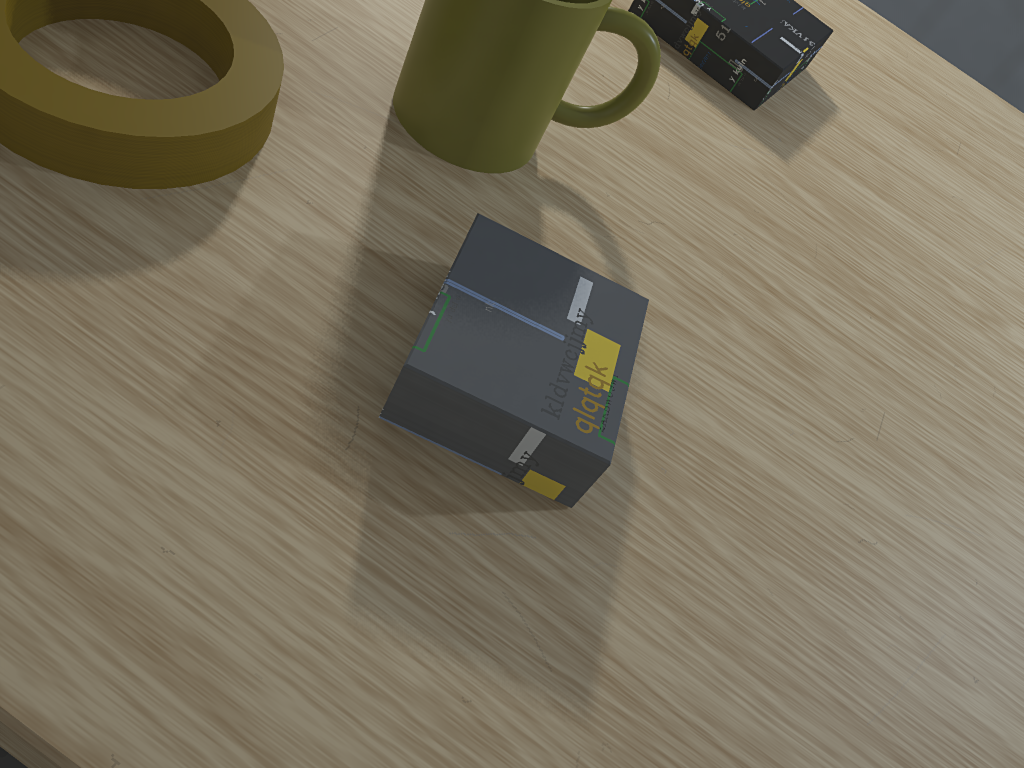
The box at (522, 364) and the mug at (509, 76) are 13.1 cm apart.
Of the box at (522, 364) and the mug at (509, 76), the camera is farther from the mug.
Seen from the camera, of the spot at pixel (109, 604) and the spot at pixel (397, 383) the further one is the spot at pixel (397, 383).
